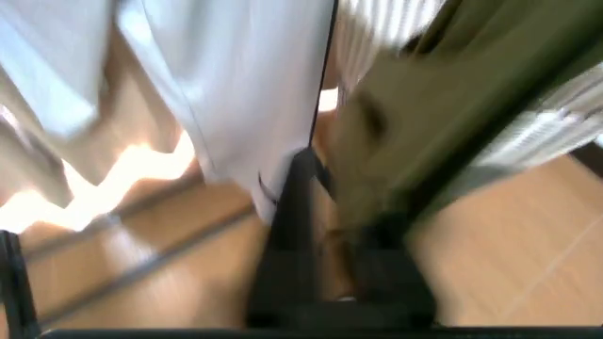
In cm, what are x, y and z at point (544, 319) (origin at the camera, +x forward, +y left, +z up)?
(72.8, -58.9, -35.6)

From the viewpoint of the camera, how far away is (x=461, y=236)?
32.06 inches

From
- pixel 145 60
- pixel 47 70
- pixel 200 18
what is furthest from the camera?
pixel 47 70

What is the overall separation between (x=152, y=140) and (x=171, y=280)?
1.099 ft

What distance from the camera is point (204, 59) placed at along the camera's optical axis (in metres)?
0.36

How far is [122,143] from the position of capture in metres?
0.75

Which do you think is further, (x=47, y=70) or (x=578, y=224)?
(x=578, y=224)

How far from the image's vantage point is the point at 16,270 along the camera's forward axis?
66.5 cm

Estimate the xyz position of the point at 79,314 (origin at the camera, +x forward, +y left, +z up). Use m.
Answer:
(0.642, 0.458, -0.303)

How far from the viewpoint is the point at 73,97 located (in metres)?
0.51

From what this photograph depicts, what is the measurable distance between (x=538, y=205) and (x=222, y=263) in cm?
90.5

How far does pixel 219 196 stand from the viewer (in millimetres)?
806

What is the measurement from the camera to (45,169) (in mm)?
647

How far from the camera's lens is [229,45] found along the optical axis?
1.070 feet

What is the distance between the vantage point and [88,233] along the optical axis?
0.73 metres

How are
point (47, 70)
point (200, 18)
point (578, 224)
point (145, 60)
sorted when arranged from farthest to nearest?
point (578, 224) → point (47, 70) → point (145, 60) → point (200, 18)

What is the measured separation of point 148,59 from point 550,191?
3.663 feet

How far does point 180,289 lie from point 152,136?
36.5cm

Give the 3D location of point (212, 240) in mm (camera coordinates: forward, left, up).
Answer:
(747, 207, -169)

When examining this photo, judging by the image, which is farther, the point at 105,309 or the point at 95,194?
the point at 95,194

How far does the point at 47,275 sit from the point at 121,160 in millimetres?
299

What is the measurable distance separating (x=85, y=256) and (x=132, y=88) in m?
0.41

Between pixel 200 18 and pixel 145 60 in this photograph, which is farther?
pixel 145 60
